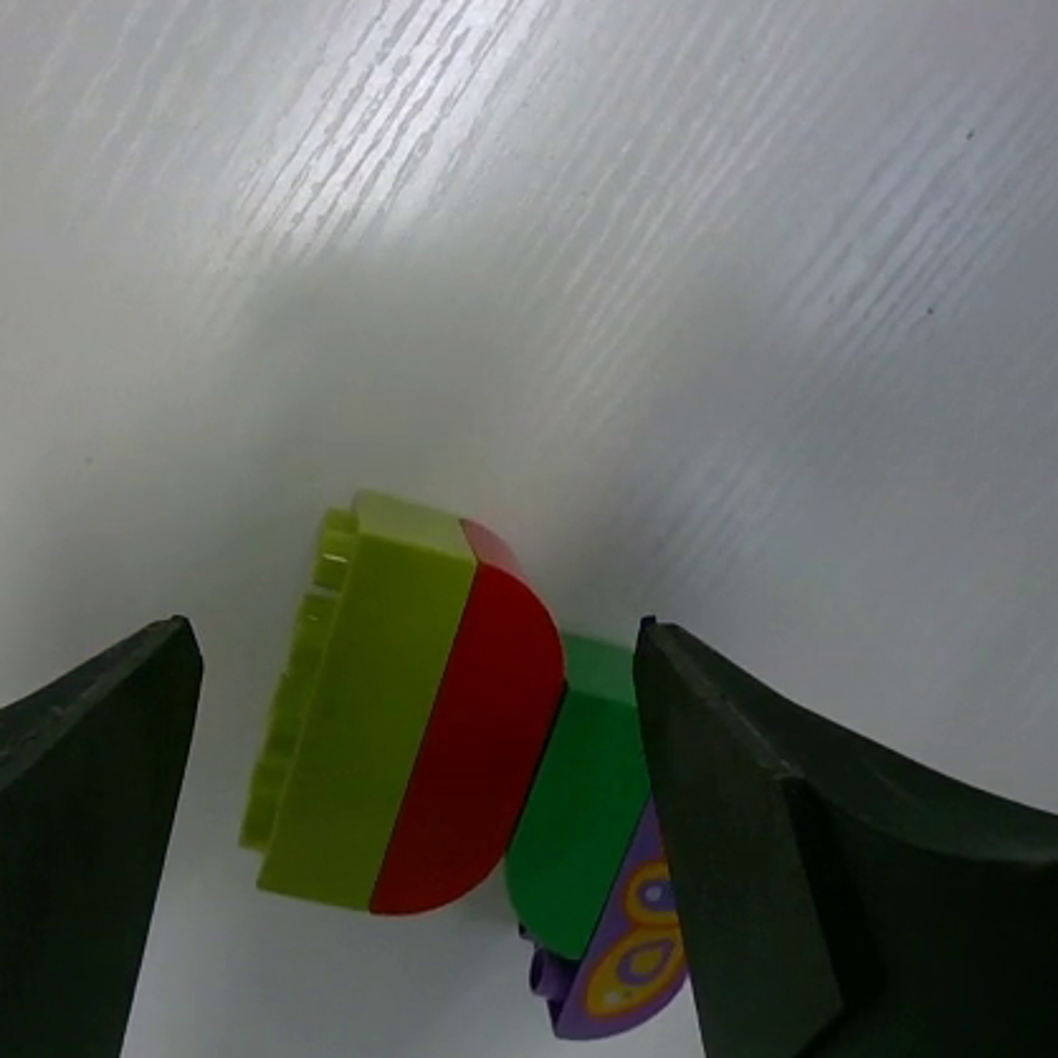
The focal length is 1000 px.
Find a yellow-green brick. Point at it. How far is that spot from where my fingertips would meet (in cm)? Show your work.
Where the fingertips would meet: pixel (412, 641), depth ≈ 14.9 cm
Yellow-green brick: pixel (378, 623), depth ≈ 15.3 cm
Forward = object depth - fingertip depth = 15.3 - 14.9 = 0.4 cm
Right of the fingertips ≈ -0.5 cm
Down from the fingertips ≈ -0.2 cm
Straight-line distance = sqrt(forward^2 + right^2 + down^2) = sqrt(0.4^2 + (-0.5)^2 + (-0.2)^2) = 0.7 cm
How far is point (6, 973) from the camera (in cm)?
8.7
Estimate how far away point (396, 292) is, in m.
0.172
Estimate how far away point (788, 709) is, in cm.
10.4
